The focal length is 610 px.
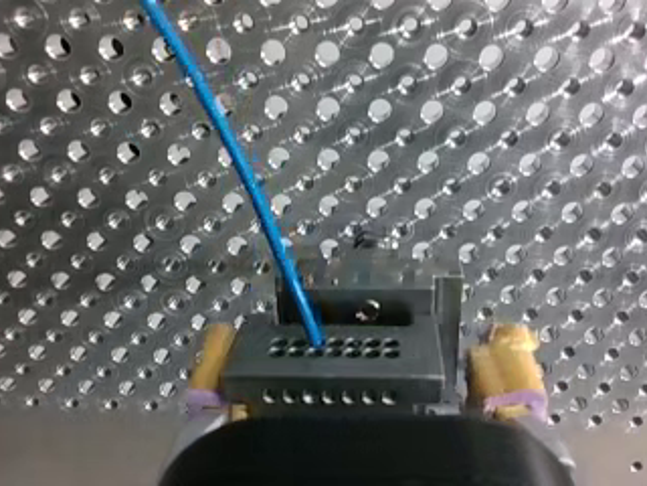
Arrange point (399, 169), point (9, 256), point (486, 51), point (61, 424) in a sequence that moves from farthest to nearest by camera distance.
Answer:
point (61, 424) → point (9, 256) → point (399, 169) → point (486, 51)

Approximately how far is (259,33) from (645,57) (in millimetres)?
140

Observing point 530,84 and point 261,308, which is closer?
point 530,84

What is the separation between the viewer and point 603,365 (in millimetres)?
277

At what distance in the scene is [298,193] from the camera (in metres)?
0.252

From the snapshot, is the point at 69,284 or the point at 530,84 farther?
the point at 69,284

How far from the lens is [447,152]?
0.239 m

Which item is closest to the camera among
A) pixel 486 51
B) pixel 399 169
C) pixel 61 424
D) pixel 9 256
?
pixel 486 51

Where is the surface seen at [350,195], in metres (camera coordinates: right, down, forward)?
(0.011, -0.020, 0.250)

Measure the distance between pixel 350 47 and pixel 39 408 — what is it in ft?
0.773

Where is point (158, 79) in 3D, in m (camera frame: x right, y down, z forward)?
(-0.062, -0.061, 0.237)

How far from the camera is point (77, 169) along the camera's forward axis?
0.840ft

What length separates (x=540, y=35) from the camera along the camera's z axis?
21.7 centimetres

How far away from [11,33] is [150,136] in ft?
0.196

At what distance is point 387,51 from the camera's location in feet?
0.736

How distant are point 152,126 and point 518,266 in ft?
0.530

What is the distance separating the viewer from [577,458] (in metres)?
0.303

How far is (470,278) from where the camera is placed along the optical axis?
0.262 meters

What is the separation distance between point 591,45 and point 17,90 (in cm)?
21.6

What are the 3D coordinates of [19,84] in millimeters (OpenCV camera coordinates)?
(-116, -60, 243)

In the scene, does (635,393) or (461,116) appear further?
(635,393)

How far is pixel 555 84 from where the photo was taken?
22.4 cm

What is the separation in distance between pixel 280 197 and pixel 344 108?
46 mm
